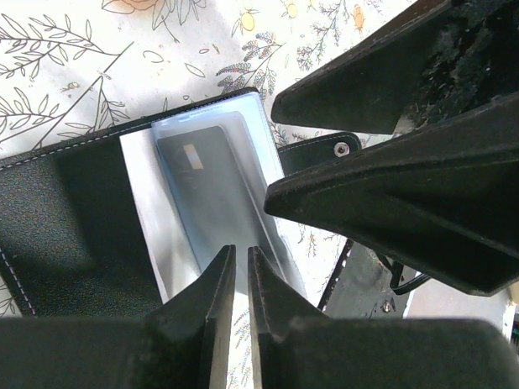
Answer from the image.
How far away along the pointing direction is the card holder at (45,199) from the gripper fingertips? Answer: 11 millimetres
The gripper tips — how far from the grey credit card? Answer: 35 millimetres
Gripper needs to go left or right to reach the card holder at (45,199)? Answer: Left
